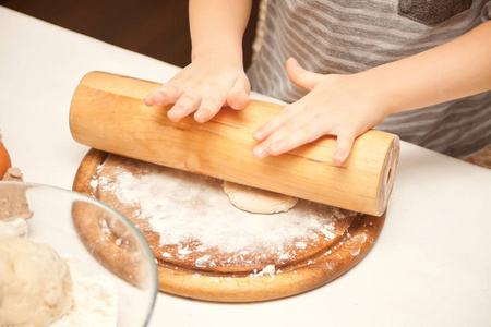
> Need depth of the wooden rolling pin located at (230, 147) from the camera.
A: 643.9 centimetres
B: 308.0 centimetres
C: 147.4 centimetres
D: 70.5 centimetres
D
> From this vantage point, how far off is pixel (112, 250)?
A: 10.9 centimetres
B: 19.5 centimetres
C: 34.9 centimetres
D: 62.4 centimetres
D
> how about the wooden cutting board located at (226, 234), is it farther than 100 centimetres from the camera
A: No
B: Yes
A
> Roughly how far is the wooden rolling pin located at (230, 147) from the round wooden board located at (246, 269) in the actual scene?
A: 10.9 centimetres
B: 18.2 centimetres
C: 50.7 centimetres
D: 30.4 centimetres
A
